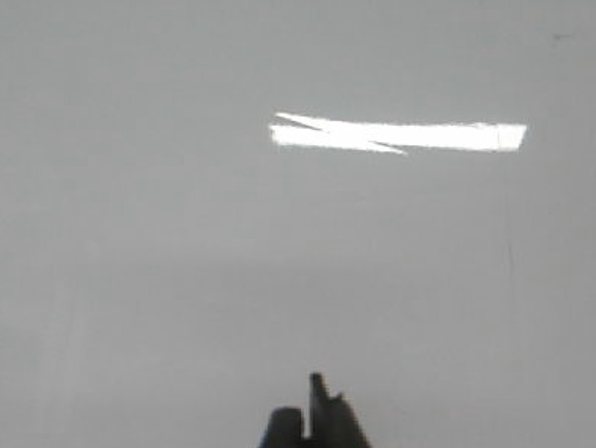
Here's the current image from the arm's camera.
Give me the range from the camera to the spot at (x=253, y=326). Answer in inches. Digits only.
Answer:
13.5
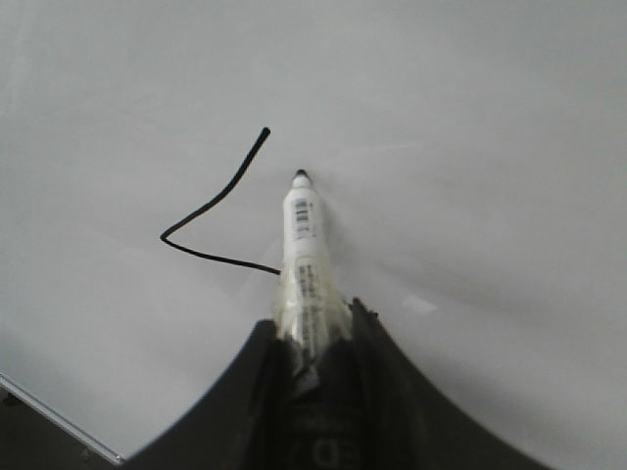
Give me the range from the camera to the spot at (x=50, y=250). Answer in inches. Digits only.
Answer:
12.6
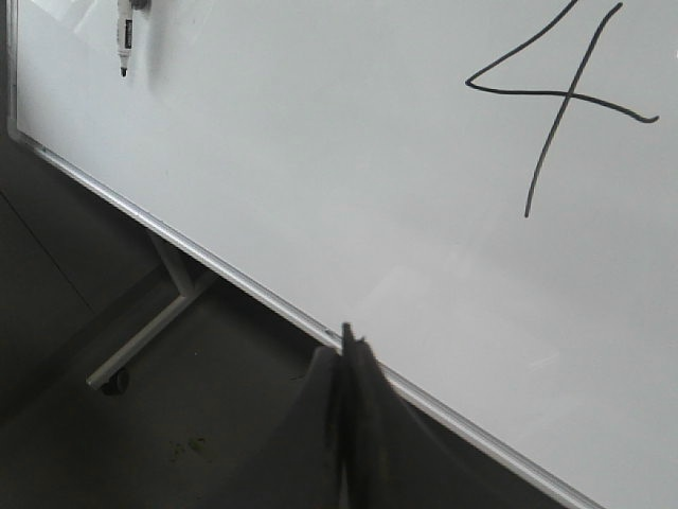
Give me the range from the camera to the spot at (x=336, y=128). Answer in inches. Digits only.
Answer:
17.5
